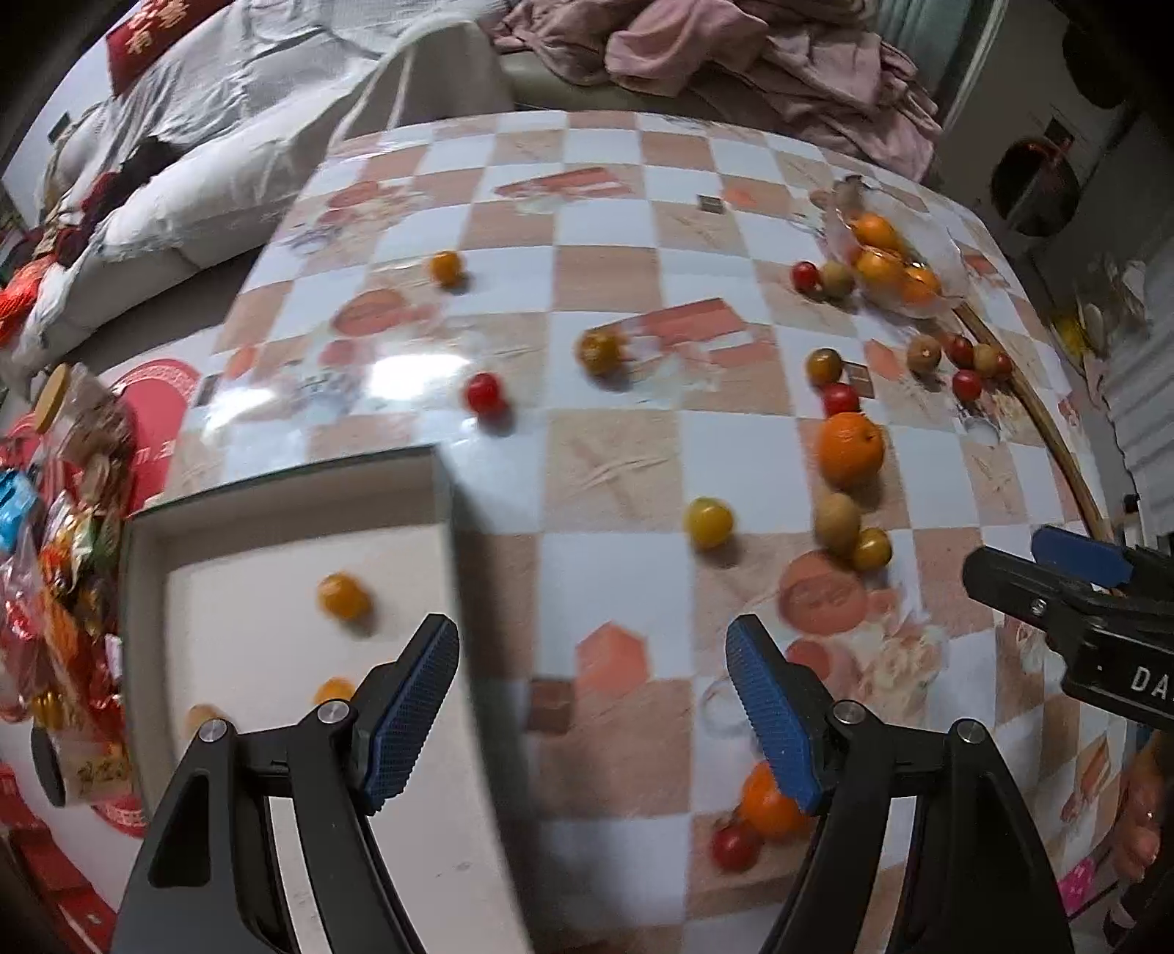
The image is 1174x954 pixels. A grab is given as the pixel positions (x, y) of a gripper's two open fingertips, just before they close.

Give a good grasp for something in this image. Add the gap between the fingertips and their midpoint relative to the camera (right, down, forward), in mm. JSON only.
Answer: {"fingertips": [[670, 492], [738, 559]], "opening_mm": 43, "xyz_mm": [50, 11, 195]}

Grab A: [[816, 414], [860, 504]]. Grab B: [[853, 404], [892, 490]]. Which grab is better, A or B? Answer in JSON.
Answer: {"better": "A", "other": "slips"}

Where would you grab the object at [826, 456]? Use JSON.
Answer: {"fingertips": [[804, 413], [872, 502]]}

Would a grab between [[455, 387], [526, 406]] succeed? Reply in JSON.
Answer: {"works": true}

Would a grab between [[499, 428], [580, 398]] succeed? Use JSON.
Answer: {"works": false, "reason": "misses"}

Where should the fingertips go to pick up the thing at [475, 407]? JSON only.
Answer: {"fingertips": [[446, 417], [526, 388]]}

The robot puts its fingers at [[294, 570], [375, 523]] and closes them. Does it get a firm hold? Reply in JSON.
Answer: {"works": false, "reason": "misses"}

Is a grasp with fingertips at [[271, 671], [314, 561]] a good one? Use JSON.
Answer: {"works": false, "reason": "misses"}

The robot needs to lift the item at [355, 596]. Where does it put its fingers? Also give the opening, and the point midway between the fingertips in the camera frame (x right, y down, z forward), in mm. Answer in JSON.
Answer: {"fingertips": [[339, 641], [358, 553]], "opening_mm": 41, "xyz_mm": [-106, 42, 175]}

